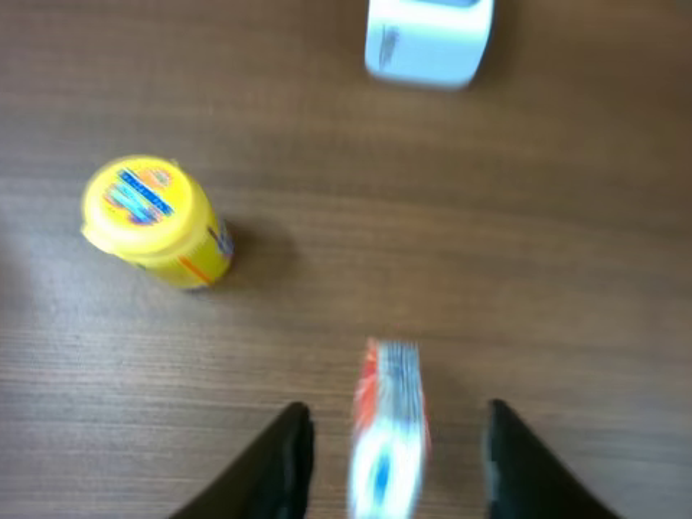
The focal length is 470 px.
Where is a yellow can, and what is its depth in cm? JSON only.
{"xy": [154, 224], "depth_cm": 23.0}
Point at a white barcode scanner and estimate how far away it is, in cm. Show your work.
Location: (426, 33)
Opposite edges: (366, 44), (486, 44)
Span in pixels = 486 − 366 = 120 px
Real span ≈ 8.8 cm
Distance from the camera = focal length × real span ÷ span in pixels = 470 × 8.8 ÷ 120 = 34.5 cm
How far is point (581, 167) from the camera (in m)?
0.383
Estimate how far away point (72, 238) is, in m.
0.317
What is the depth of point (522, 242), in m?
0.359
